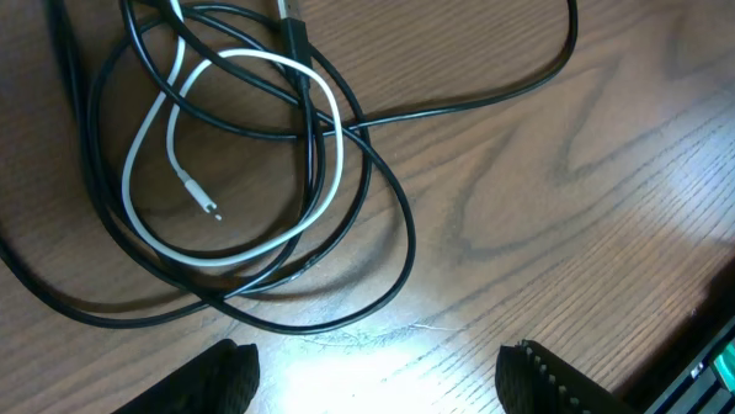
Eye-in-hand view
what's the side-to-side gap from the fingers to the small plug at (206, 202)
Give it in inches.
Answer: Left by 3.6 in.
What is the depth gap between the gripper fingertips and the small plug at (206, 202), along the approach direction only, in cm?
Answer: 12.1 cm.
